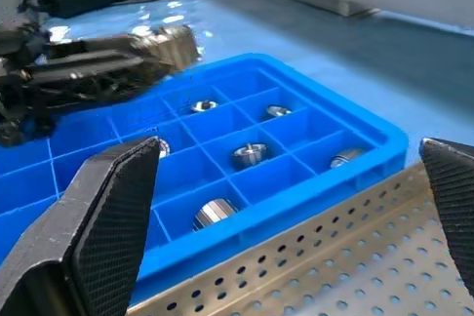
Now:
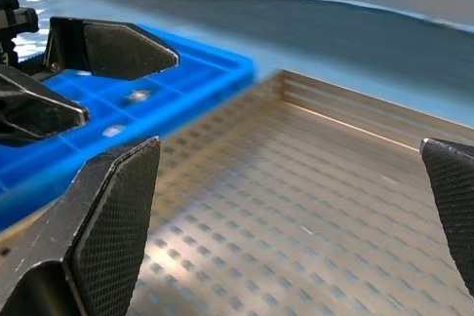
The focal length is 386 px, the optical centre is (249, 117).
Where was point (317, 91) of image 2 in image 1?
out of view
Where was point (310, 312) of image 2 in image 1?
out of view
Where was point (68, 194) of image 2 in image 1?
on the gripper
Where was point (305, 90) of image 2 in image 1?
out of view
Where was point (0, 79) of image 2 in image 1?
moved
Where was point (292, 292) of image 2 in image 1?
out of view
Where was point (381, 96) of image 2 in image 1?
out of view
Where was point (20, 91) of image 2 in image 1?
moved
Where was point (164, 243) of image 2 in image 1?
out of view
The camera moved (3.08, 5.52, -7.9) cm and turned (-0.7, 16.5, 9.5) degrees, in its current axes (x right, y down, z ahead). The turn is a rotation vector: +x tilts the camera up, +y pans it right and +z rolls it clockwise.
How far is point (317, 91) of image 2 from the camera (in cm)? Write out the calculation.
Match in image 1: out of view, so can't triangulate
Depth ≈ 39.8 cm
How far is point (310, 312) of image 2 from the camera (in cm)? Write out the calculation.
Match in image 1: out of view, so can't triangulate
Depth ≈ 22.4 cm
